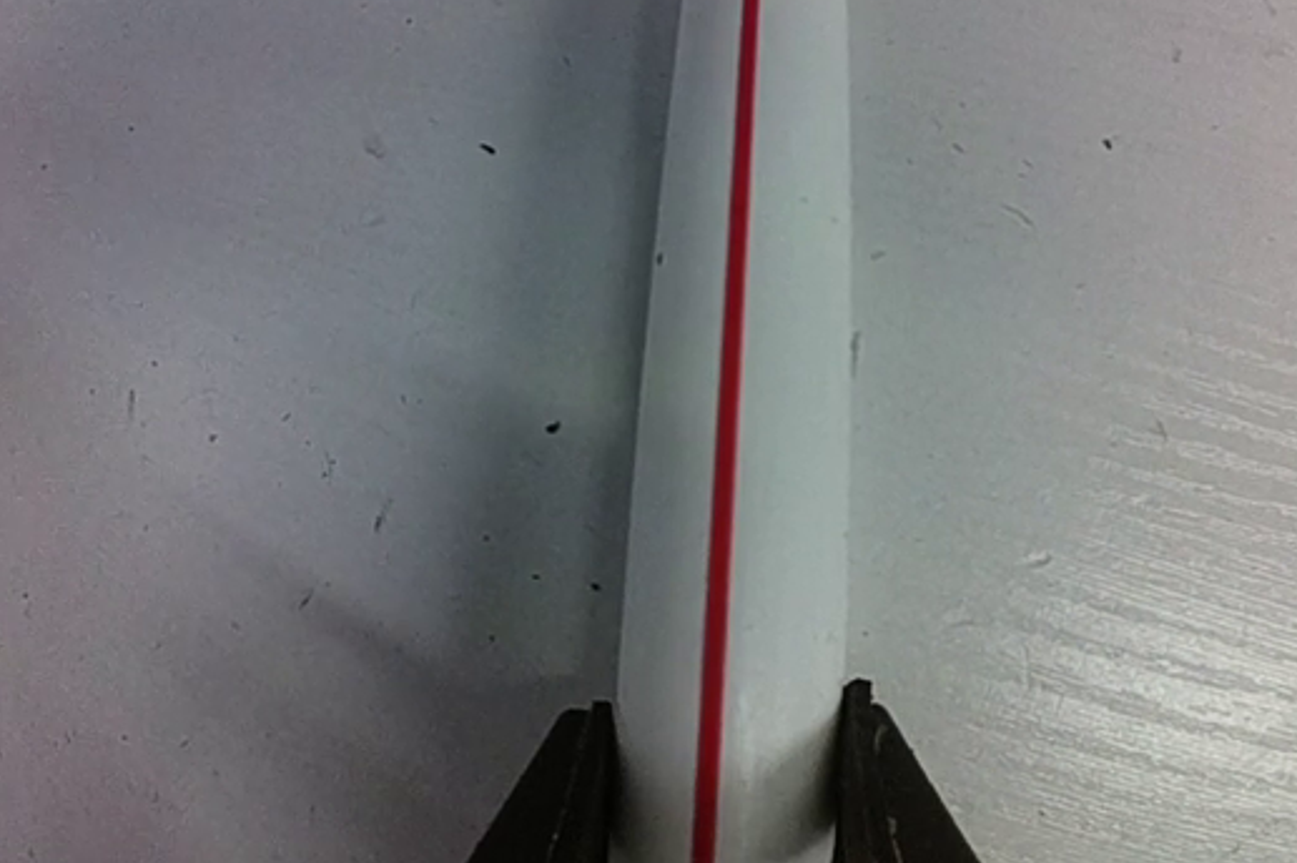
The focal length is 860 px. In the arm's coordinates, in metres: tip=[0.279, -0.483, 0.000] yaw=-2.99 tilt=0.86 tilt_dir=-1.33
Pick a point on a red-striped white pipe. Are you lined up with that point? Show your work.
Red-striped white pipe: pixel (741, 472)
Going straight down, the gripper lands at: (731, 737)
Error right in the image ≈ 0.002 m
Error up in the image ≈ 0.032 m
Image right, in the arm's axes = (cos(yaw), sin(yaw)) = (cos(-2.99), sin(-2.99)) = (-0.989, -0.151)
Image up, in the arm's axes = (-sin(yaw), cos(yaw)) = (0.151, -0.989)
Move = error right * image right + error up * image up = 0.002 * (-0.989, -0.151) + 0.032 * (0.151, -0.989) = (0.003, -0.032) m
New position = tip + move = (0.279, -0.483) + (0.003, -0.032) = (0.282, -0.515) m
Length of the move = sqrt(0.003^2 + (-0.032)^2) = 0.032 m
Lined up (within 0.02 m)? 0.032 >= 0.02, so no
